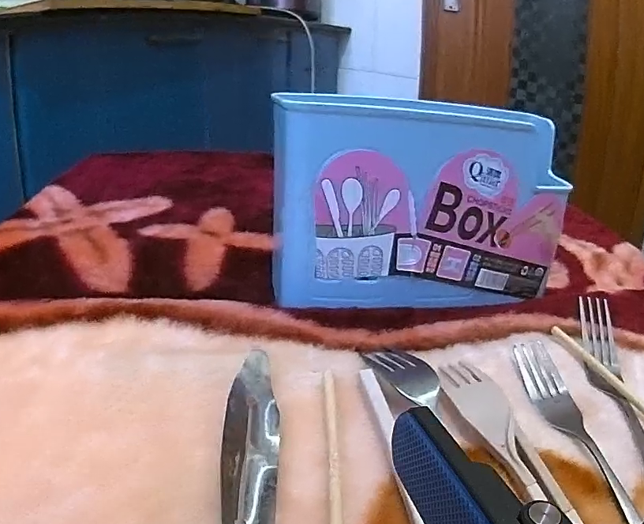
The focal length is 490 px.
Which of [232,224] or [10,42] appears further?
[10,42]

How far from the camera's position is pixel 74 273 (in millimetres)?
272

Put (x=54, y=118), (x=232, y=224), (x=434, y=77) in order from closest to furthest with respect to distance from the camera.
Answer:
1. (x=232, y=224)
2. (x=54, y=118)
3. (x=434, y=77)

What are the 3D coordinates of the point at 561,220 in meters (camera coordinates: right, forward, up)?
(0.159, 0.291, 0.026)

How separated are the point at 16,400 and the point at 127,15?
77.3 cm

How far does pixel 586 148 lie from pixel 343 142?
1438 mm

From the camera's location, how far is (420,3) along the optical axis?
1432 mm

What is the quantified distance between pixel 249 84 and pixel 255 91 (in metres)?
0.03

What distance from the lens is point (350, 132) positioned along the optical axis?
23.4 centimetres

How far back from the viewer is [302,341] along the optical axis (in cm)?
23.3

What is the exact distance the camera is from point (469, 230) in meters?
0.27

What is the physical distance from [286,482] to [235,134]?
1073 millimetres

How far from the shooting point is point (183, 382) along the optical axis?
7.64 inches

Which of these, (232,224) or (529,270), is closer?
(529,270)

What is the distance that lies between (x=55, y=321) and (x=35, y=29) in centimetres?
58.2

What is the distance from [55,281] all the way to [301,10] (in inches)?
54.96

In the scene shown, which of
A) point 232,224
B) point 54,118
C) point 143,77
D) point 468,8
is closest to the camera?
point 232,224

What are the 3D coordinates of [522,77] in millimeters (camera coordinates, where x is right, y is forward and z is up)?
(650, 1347, 548)

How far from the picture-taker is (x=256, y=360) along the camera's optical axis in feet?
0.67

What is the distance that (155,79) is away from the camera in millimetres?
841

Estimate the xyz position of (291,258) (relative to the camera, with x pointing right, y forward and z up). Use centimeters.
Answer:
(-1.6, 26.3, 0.2)

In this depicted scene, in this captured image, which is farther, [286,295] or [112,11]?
[112,11]

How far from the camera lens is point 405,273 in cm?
27.0
